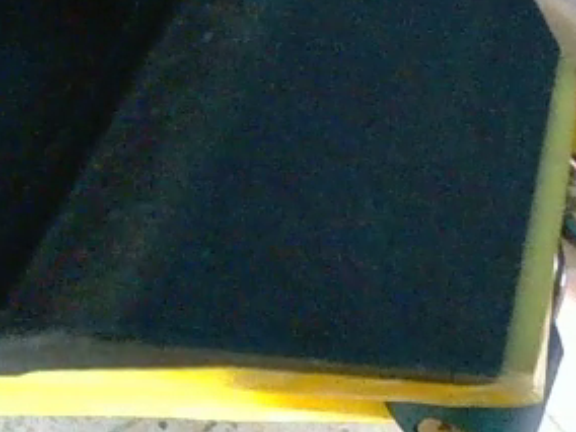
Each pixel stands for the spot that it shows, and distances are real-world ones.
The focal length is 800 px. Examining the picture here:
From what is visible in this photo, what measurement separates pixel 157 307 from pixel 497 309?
0.104 feet

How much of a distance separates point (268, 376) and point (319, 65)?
0.021 m

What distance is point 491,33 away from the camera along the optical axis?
7.0cm

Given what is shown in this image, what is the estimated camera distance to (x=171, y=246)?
0.145 feet

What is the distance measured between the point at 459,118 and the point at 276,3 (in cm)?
2.0

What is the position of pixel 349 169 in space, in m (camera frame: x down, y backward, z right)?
(-0.003, -0.054, 0.004)

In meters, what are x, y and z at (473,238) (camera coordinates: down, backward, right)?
(0.002, -0.063, 0.015)

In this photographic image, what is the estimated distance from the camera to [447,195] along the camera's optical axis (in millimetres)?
61

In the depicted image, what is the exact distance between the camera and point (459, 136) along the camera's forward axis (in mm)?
64

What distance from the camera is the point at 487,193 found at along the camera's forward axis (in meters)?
0.065

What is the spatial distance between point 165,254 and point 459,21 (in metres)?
0.037

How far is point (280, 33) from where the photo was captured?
0.052m

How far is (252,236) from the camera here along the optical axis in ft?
0.157

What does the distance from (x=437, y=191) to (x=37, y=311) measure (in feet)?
0.101

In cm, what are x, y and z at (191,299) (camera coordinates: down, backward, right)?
(0.5, -4.4, -0.5)

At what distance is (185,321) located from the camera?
0.044 meters

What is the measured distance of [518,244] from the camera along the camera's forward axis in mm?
67
